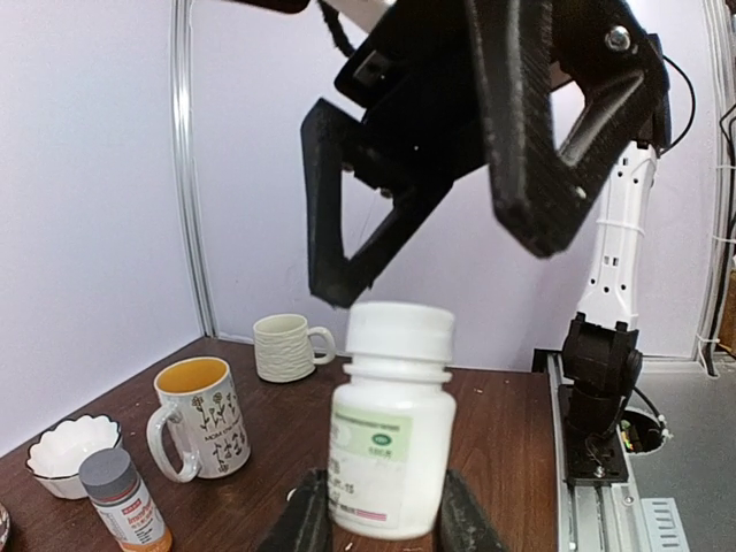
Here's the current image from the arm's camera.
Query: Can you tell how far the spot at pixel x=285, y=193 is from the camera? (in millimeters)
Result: Approximately 710 mm.
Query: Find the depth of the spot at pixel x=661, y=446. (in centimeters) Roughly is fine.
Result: Approximately 35 cm.
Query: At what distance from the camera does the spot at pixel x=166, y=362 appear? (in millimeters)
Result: Approximately 676 mm.
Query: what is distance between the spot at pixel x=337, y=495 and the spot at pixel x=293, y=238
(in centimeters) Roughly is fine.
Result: Approximately 69 cm.
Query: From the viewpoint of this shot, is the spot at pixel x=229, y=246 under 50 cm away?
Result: No.
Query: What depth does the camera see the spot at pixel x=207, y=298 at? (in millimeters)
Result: Approximately 840 mm.
